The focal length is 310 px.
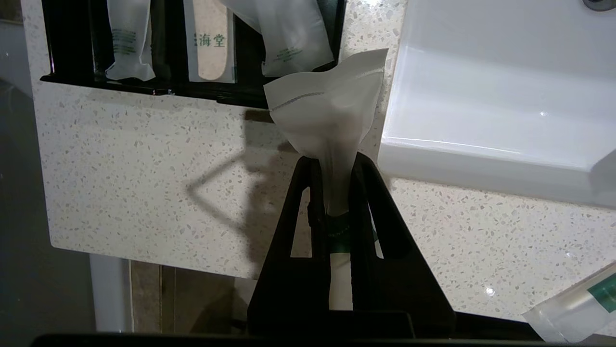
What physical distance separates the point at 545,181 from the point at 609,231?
2.52 inches

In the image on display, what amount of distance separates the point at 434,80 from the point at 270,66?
0.739ft

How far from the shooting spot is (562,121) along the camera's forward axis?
368mm

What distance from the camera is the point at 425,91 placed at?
36.1cm

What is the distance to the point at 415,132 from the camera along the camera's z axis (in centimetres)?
37.6

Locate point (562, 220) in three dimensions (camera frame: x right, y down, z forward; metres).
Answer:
(0.228, 0.041, 0.277)

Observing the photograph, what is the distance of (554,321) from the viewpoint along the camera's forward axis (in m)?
0.293

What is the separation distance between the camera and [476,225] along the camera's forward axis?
0.934 feet

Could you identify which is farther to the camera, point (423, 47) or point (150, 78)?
point (423, 47)

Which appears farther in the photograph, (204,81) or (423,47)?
(423,47)

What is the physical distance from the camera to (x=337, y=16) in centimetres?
20.7

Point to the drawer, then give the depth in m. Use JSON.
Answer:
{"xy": [68, 57], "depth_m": 0.229}

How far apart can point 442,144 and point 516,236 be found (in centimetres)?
13.6

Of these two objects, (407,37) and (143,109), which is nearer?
(143,109)

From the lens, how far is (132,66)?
23.1 cm

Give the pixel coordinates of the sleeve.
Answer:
(331, 106)

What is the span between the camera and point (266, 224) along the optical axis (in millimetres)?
301

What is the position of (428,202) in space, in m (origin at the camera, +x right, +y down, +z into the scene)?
(0.109, 0.025, 0.282)

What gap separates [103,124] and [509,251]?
0.393 metres
